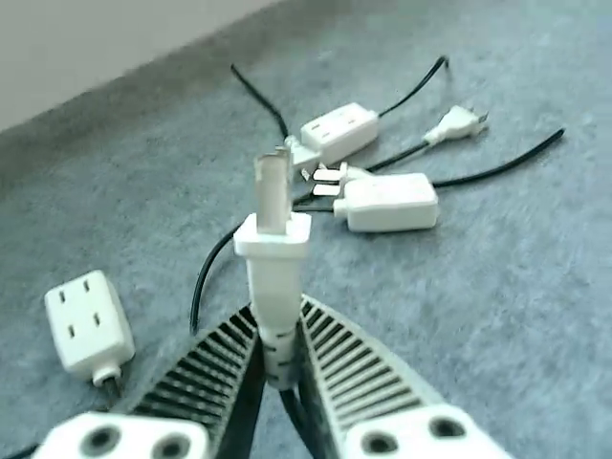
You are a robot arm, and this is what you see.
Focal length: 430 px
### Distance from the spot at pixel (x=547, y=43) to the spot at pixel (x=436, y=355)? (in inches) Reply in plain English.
The Euclidean distance from the spot at pixel (x=436, y=355) to the spot at pixel (x=547, y=43) measures 13.5 inches.

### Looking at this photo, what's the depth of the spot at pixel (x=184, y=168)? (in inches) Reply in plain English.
In this image, the depth of the spot at pixel (x=184, y=168) is roughly 12.4 inches.

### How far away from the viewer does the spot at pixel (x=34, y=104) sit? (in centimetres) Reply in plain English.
The camera is separated from the spot at pixel (x=34, y=104) by 39.4 centimetres.

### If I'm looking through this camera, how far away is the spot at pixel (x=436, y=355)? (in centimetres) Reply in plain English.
The spot at pixel (x=436, y=355) sits 19.6 centimetres from the camera.

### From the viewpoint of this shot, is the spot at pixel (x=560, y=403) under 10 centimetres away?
Nope

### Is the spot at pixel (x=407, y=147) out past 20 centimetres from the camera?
Yep

